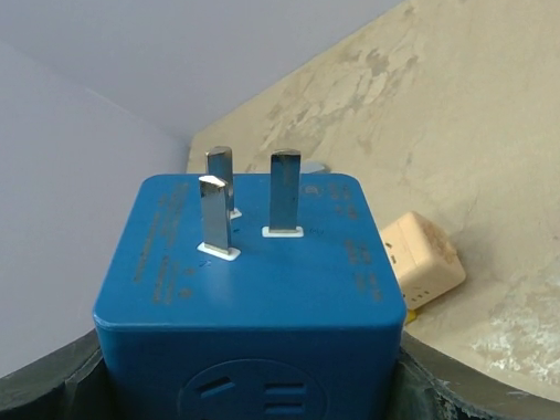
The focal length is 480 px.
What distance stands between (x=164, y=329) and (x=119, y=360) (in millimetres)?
12

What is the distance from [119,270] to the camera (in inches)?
3.87

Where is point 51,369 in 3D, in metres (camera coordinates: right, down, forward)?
(-0.043, 0.030, 0.087)

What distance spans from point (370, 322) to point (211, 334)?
30 mm

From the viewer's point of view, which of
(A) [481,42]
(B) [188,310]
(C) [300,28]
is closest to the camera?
(B) [188,310]

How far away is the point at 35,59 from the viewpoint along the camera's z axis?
28.90 inches

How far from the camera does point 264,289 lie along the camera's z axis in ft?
0.311

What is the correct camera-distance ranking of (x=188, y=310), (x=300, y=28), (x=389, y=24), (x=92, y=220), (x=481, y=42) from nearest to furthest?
(x=188, y=310)
(x=481, y=42)
(x=389, y=24)
(x=300, y=28)
(x=92, y=220)

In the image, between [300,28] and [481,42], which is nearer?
[481,42]

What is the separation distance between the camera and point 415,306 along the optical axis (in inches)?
16.20

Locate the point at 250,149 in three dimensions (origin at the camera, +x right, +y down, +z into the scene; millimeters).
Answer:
(-47, -90, 734)

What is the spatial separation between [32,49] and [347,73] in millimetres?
473

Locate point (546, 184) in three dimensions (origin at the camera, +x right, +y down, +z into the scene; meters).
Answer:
(0.216, -0.021, 0.399)

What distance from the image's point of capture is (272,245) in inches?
4.18

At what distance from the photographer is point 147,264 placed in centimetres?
10.0

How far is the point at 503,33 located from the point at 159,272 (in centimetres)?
49.6

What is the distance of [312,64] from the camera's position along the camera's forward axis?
2.309 feet

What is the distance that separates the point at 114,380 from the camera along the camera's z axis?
0.302ft

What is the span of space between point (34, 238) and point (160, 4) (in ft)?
1.182

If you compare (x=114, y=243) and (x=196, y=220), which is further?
(x=114, y=243)

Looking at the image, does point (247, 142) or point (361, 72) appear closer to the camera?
point (361, 72)

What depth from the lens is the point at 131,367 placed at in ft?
0.295

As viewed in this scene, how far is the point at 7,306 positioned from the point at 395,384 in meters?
0.633
